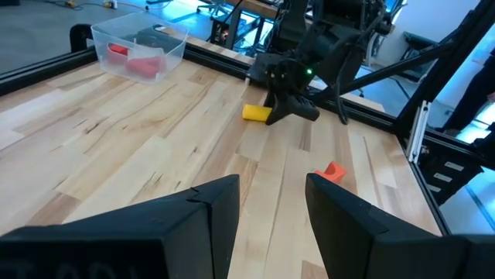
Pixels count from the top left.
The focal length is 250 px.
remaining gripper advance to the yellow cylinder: 41 cm
